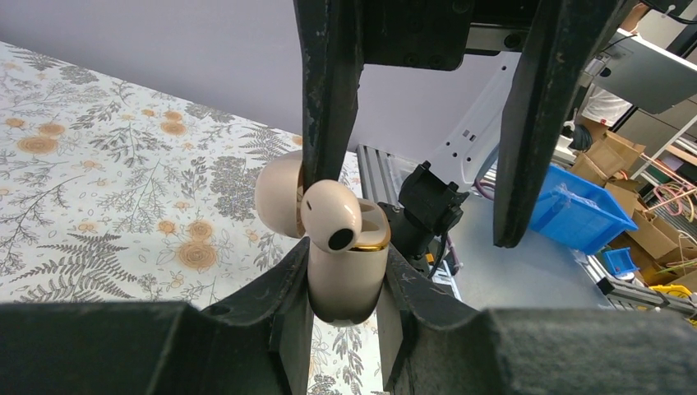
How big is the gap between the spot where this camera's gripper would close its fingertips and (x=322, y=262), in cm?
5.7

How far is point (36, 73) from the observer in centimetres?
56.8

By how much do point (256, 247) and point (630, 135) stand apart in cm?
428.8

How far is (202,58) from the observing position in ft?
2.194

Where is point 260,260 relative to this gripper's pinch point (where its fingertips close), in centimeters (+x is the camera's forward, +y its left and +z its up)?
(30.2, 11.2, -5.7)

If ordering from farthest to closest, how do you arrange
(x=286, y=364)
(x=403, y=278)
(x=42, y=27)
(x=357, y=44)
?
1. (x=42, y=27)
2. (x=357, y=44)
3. (x=403, y=278)
4. (x=286, y=364)

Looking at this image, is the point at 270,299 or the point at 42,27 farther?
the point at 42,27

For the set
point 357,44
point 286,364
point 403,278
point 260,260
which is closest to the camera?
point 286,364

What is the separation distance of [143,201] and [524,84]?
0.478 metres

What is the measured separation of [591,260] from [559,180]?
0.652 feet

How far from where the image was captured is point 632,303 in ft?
2.376

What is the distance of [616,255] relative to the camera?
8.352 ft

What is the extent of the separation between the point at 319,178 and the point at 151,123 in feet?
1.940

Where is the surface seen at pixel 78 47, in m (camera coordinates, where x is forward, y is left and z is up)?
(0.637, 0.496, 0.280)

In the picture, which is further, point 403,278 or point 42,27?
point 42,27

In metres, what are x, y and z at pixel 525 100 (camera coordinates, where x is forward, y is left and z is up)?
(0.088, -0.044, 0.025)

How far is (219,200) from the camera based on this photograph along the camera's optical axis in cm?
50.4

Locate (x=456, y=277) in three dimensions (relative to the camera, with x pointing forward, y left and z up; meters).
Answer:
(0.573, -0.173, -0.124)

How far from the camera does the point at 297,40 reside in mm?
663

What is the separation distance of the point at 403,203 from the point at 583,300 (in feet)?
1.439

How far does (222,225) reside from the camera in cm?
47.2

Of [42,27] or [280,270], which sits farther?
[42,27]

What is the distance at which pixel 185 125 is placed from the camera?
24.18 inches

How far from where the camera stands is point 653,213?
3155mm

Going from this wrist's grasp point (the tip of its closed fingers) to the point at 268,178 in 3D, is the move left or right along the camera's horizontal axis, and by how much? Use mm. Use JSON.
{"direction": "left", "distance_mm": 19}

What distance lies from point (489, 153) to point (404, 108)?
1.179 ft

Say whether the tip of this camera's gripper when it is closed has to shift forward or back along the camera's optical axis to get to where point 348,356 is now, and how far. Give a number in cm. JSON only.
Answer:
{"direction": "forward", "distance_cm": 24.3}
